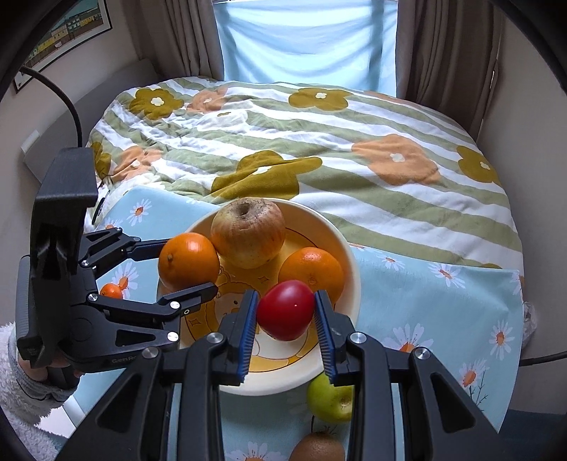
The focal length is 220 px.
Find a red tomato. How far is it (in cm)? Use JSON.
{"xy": [284, 314], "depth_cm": 10.0}
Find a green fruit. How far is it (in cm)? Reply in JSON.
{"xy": [329, 402], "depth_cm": 12.4}
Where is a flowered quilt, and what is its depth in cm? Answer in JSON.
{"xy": [392, 172], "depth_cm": 52.4}
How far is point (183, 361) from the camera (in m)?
0.065
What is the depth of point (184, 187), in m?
0.600
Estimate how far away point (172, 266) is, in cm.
15.8
